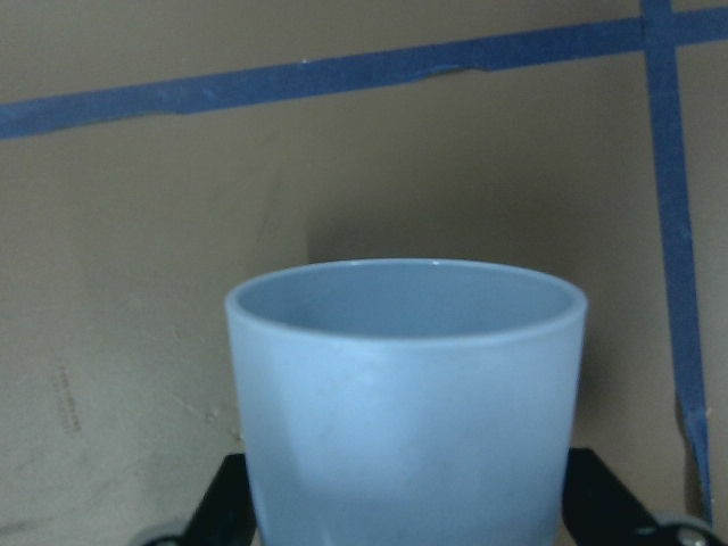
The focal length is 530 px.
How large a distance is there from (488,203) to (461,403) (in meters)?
0.08

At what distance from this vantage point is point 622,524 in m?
0.11

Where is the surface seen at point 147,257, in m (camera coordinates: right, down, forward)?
(-0.064, -0.005, 0.156)

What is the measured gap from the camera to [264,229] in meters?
0.16

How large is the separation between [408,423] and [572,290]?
0.09 metres

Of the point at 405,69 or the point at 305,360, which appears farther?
the point at 405,69

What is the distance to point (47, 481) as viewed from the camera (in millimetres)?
160

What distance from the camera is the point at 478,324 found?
5.99 inches

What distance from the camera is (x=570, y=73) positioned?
0.16 metres

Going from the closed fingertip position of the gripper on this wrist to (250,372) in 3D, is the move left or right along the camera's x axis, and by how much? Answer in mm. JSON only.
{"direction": "left", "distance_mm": 38}

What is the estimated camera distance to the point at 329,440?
0.336ft

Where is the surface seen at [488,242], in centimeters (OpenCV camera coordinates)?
(3.8, -1.0, 16.3)

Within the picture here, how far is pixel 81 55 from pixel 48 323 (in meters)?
0.08

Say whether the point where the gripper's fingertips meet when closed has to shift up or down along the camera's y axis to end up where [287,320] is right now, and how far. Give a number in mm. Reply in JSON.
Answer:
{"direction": "up", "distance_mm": 45}

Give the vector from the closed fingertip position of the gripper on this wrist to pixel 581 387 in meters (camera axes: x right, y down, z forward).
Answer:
(0.057, -0.022, 0.010)

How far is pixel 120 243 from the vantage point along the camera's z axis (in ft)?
0.51

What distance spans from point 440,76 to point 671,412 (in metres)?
0.13

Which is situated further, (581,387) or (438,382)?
(581,387)

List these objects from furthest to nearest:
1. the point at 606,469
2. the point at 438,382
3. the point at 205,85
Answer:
the point at 205,85
the point at 606,469
the point at 438,382

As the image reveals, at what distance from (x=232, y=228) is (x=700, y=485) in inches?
6.90

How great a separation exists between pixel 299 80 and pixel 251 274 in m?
0.06

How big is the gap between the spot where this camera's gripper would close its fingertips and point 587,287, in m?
0.08

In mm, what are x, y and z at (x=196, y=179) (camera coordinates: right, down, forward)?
(-50, -28, 155)

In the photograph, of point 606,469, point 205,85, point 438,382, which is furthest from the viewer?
point 205,85

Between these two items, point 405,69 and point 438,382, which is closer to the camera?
point 438,382

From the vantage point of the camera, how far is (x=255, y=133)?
0.15 m

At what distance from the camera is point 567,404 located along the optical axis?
0.425ft
